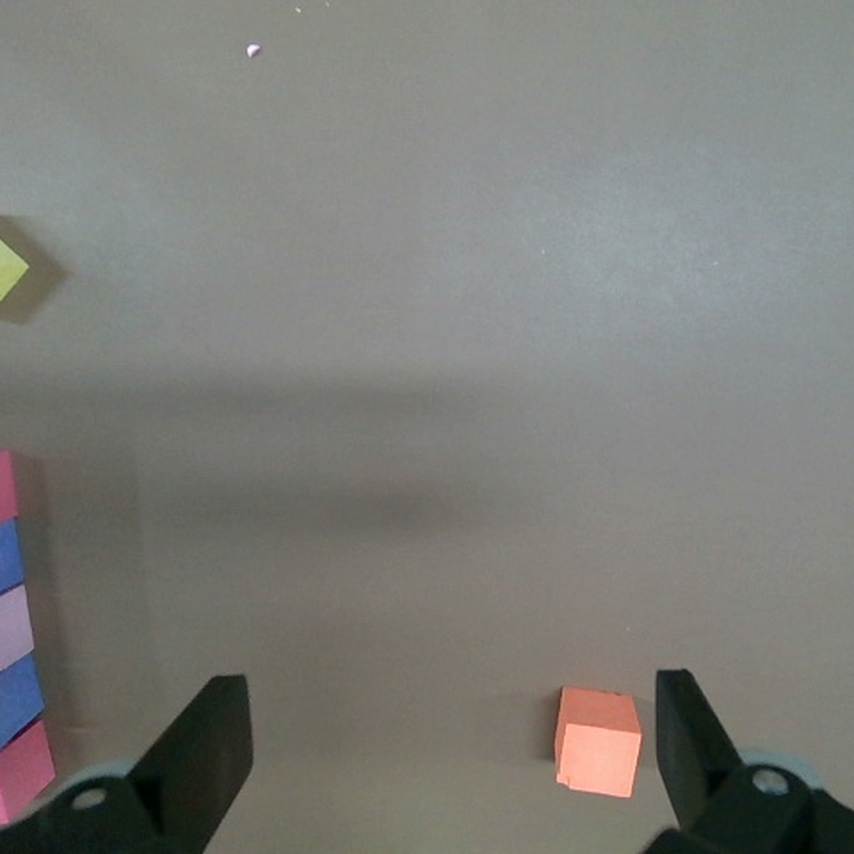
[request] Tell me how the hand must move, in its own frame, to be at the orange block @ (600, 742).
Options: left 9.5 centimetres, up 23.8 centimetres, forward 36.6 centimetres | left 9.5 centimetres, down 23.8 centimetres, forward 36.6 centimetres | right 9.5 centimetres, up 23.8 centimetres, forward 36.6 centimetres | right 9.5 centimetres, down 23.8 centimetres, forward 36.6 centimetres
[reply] right 9.5 centimetres, down 23.8 centimetres, forward 36.6 centimetres
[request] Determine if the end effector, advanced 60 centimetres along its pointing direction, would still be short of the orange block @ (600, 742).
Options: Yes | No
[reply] No
